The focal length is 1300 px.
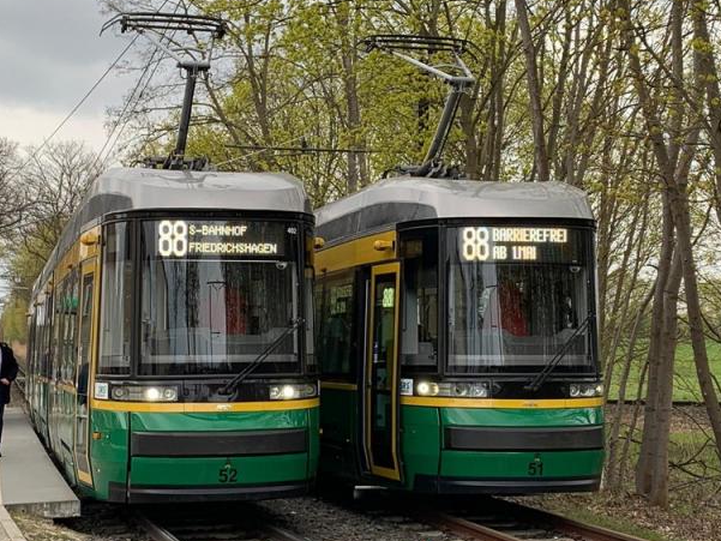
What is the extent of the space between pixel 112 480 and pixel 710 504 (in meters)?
13.9

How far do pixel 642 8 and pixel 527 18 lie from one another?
141 inches

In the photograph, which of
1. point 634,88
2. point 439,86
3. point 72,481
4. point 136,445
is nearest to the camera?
point 136,445

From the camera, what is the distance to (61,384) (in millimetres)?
13968

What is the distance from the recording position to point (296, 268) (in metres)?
11.6

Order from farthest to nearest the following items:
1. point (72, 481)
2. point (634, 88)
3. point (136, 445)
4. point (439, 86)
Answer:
point (439, 86)
point (634, 88)
point (72, 481)
point (136, 445)

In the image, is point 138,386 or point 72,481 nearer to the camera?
point 138,386

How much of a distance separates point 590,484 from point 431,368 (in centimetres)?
184

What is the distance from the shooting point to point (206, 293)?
1119 cm

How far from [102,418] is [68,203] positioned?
43794 millimetres

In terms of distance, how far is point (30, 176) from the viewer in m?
55.0

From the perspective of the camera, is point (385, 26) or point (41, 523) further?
point (385, 26)

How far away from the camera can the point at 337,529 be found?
1259cm

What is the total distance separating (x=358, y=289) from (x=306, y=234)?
6.43 ft

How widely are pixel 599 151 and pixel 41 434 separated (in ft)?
32.6

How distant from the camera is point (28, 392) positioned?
2738cm

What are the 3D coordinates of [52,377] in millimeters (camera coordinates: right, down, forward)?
(-3765, 1304, 15773)

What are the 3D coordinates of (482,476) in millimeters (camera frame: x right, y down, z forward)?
(1103, 1860, 11705)

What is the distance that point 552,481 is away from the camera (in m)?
11.9

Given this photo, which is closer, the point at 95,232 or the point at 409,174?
the point at 95,232

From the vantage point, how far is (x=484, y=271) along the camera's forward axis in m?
12.0

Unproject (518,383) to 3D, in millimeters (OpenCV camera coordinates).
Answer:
(1437, 1023, 11784)

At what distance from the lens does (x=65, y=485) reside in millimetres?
13373
